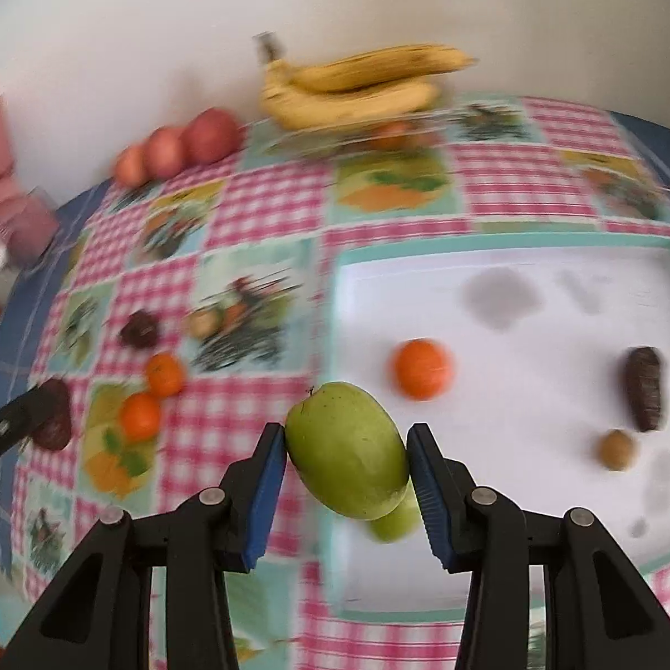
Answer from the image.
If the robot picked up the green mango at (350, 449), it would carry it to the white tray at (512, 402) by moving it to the right in the frame.
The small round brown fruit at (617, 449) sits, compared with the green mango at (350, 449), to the right in the photo.
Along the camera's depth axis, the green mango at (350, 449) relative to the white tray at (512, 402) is closer.
